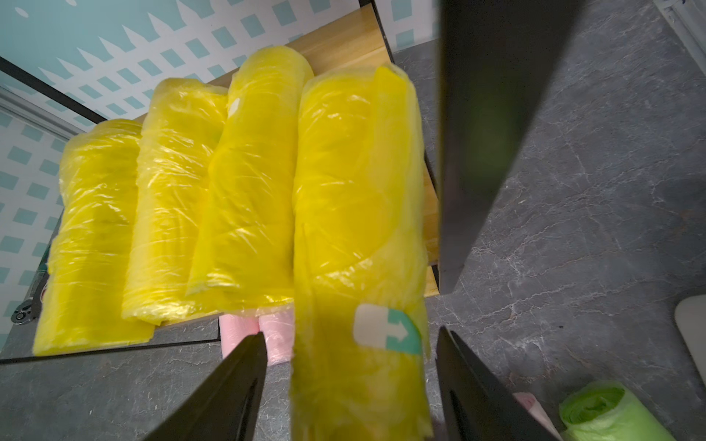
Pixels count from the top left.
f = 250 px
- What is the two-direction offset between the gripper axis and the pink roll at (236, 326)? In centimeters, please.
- The gripper should go 12.4 cm left and 13.8 cm down.
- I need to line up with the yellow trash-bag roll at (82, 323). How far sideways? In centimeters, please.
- That's 13.7 cm left.
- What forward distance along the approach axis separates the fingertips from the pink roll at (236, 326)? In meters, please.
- It's 0.128 m.
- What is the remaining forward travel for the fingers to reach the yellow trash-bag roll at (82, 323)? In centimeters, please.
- Looks like 2.6 cm.
